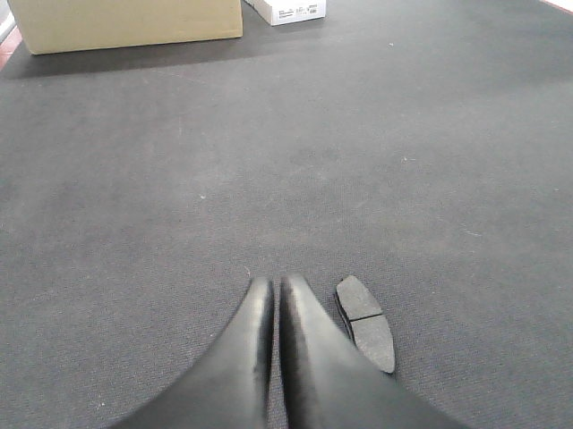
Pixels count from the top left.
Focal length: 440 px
<question>Find the distance between the surface at [506, 60] and the camera. Report lengths in centimeters.</question>
<answer>83.9 centimetres</answer>
<question>Which is closer to the camera if you compare the surface at [556, 267] and the surface at [242, 155]?</question>
<answer>The surface at [556, 267]</answer>
<question>Measure the straight-line distance from the surface at [45, 264] to the surface at [184, 292]. Report lengths in centimeters.</question>
<answer>16.1 centimetres</answer>
<question>How far into the scene is the surface at [45, 264], counting from the camera (centimeters)?</question>
<answer>47.5 centimetres</answer>
<question>In the actual world, the surface at [242, 155] is how far from the surface at [556, 267] (centimeters)?</question>
<answer>39.6 centimetres</answer>
